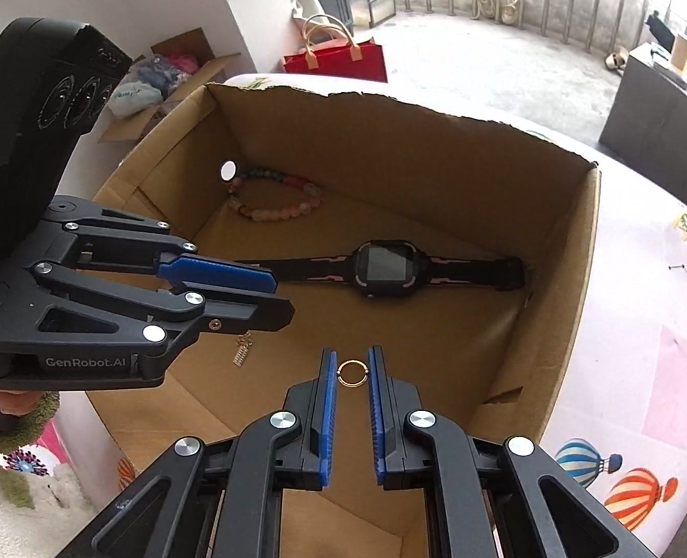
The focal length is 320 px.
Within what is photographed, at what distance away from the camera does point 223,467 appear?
6.8 cm

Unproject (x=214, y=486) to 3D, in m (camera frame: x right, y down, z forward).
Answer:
(-0.034, 0.054, 0.065)

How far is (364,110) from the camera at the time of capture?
0.178 meters

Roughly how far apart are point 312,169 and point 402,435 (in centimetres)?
24.0

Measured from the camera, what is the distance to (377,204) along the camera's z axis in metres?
0.264

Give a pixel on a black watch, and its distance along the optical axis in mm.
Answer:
(387, 268), 225 mm

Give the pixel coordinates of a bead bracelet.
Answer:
(271,196)

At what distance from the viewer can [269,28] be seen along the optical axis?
0.838 m

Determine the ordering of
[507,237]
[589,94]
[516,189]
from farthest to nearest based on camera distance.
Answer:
1. [589,94]
2. [507,237]
3. [516,189]

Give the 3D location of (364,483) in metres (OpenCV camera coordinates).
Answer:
(0.012, 0.134, 0.177)

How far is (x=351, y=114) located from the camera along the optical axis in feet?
0.612

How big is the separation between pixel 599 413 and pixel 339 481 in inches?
7.79

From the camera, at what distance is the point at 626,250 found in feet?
0.682

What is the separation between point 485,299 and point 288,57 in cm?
114.1

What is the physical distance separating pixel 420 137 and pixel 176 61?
3.752 feet

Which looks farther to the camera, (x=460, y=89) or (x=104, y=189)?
(x=460, y=89)

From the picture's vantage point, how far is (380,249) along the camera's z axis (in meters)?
0.234

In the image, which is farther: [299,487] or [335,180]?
[335,180]

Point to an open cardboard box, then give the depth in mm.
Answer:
[400,150], 192 mm

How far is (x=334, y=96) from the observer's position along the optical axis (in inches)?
7.11

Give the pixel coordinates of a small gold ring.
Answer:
(351, 372)
